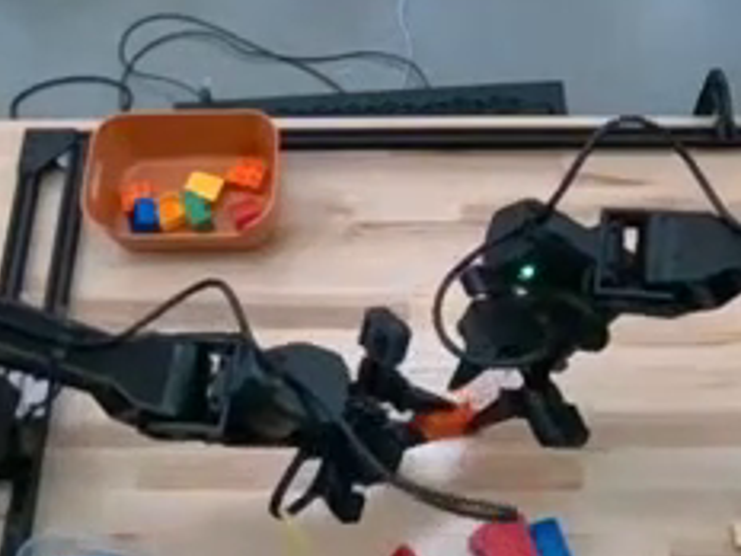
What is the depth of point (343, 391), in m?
0.83
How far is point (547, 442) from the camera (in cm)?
81.5
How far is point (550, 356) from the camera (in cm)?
84.7
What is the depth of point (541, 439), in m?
0.81
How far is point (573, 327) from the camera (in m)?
0.83
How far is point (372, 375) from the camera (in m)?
0.84
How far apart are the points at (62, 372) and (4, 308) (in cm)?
5.9
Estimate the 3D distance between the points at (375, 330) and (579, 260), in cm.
17.5
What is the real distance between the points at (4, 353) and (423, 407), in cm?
33.9
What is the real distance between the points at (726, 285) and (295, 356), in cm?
32.1
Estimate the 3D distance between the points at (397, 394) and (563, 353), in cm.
14.2
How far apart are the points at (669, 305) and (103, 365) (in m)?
0.42
